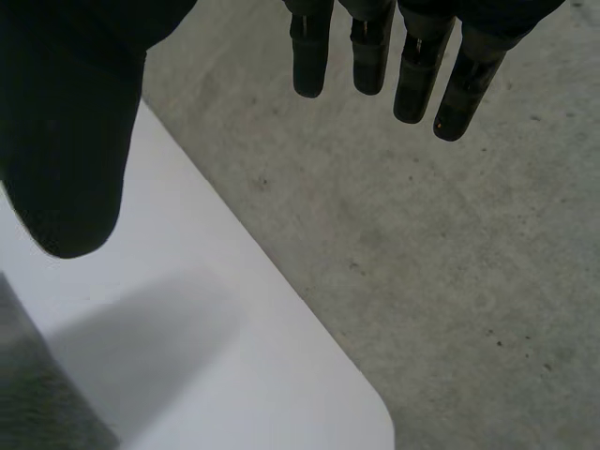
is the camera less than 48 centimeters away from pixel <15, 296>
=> yes
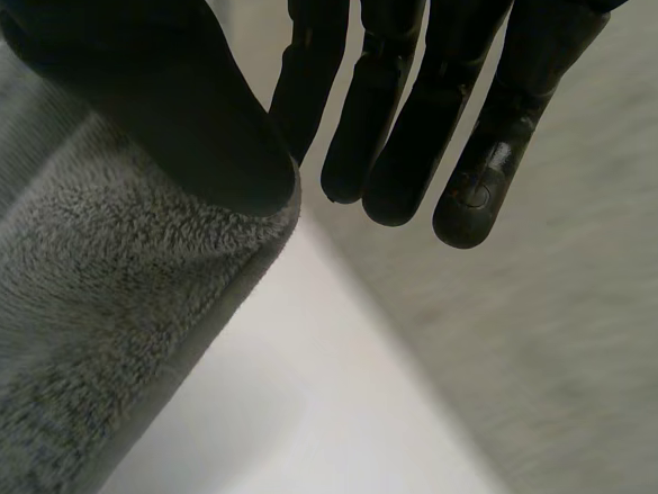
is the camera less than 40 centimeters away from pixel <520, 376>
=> no
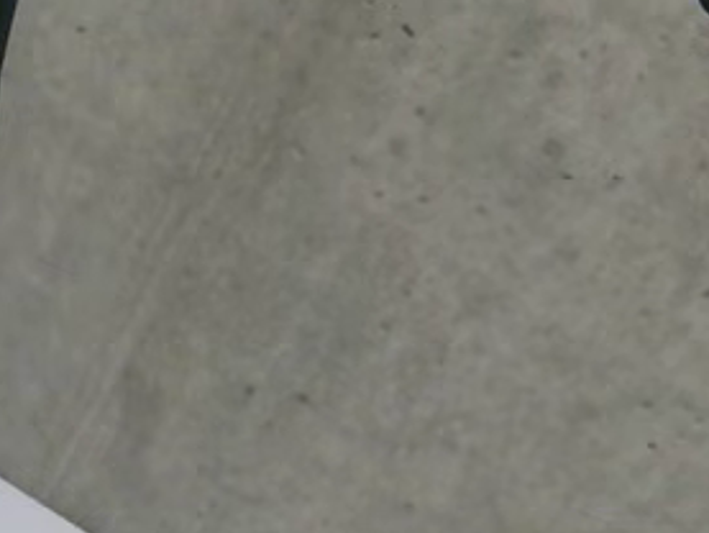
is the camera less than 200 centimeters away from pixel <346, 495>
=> yes
